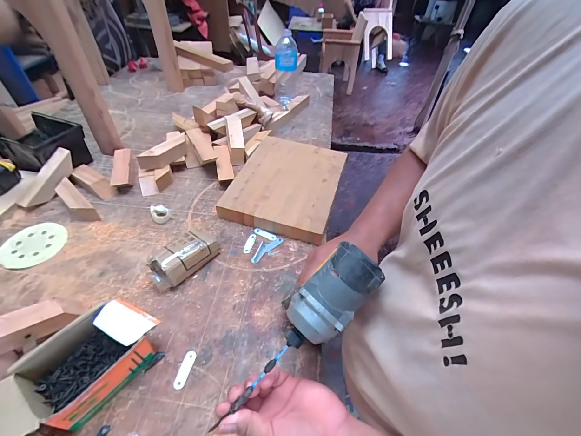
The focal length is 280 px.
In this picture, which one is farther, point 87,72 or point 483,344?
point 87,72

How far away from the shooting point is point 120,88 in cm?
116.6

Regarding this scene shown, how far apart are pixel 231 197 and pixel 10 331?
0.429 meters

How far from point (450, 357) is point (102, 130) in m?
0.933

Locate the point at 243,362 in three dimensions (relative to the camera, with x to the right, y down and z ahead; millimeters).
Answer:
(-76, 235, 456)

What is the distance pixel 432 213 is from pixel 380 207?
148mm

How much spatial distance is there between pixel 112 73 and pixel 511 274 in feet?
5.462

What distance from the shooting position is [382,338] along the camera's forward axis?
10.86 inches

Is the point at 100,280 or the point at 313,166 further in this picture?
the point at 313,166

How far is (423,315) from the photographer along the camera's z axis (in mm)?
231

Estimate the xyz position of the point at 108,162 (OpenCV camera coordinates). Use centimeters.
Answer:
(-52.8, -16.1, 81.0)

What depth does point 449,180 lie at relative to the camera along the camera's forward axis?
236 millimetres

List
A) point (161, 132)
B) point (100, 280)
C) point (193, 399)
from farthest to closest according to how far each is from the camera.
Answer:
point (161, 132) → point (100, 280) → point (193, 399)

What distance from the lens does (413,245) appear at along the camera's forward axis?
0.269 metres

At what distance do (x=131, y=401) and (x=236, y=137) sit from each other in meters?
0.640

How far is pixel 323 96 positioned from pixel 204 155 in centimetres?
67.9

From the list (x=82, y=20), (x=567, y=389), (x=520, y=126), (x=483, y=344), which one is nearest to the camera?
(x=567, y=389)

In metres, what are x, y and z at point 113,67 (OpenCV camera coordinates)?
(-0.831, -0.707, 1.312)

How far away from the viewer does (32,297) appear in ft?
1.696

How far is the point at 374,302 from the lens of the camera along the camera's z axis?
0.308 meters

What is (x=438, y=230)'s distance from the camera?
0.238m

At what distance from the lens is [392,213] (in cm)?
38.5

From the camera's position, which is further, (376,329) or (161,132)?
(161,132)
